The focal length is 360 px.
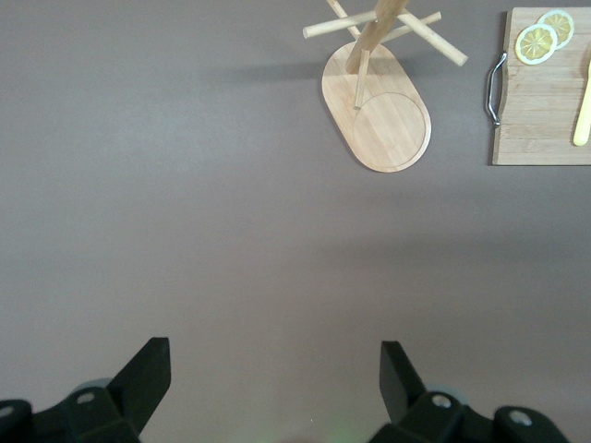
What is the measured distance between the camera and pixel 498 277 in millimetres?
640

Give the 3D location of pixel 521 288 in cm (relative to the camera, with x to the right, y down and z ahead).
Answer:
(40.4, 11.4, 64.4)

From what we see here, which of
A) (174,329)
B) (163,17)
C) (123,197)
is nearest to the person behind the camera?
(163,17)

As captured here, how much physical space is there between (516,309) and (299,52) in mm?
593

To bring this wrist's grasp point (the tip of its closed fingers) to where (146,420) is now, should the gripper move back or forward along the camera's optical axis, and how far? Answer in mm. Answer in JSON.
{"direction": "back", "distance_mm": 38}

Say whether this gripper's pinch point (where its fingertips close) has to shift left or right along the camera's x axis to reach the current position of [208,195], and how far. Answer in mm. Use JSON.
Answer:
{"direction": "left", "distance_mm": 143}

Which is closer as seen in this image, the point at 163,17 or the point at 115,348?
the point at 163,17

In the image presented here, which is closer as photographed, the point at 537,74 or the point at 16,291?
the point at 537,74

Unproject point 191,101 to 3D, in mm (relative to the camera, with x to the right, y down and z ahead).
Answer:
(-174, -202, 580)

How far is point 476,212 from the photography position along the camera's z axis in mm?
618

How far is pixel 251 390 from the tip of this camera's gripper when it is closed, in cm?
58.1

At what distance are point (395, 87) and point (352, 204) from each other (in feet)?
0.66

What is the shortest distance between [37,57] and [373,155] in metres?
0.56

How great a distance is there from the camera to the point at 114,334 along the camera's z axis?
657mm

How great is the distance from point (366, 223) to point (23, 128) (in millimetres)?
594

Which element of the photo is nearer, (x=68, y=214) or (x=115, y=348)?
(x=68, y=214)

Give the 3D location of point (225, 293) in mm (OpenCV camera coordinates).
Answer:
(-130, 122, 643)

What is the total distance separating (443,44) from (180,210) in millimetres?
466

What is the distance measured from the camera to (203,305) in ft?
2.12

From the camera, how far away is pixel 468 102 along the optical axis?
0.58m

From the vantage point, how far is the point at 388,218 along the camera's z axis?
2.031 ft

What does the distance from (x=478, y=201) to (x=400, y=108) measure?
21.2 cm

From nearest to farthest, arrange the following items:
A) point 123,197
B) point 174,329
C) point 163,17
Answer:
point 163,17 < point 123,197 < point 174,329

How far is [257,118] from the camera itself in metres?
0.59

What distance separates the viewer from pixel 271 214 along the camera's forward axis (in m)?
0.62

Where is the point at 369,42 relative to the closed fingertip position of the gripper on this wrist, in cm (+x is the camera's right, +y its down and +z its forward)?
(9.4, -27.5, 25.1)

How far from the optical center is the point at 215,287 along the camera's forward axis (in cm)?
64.1
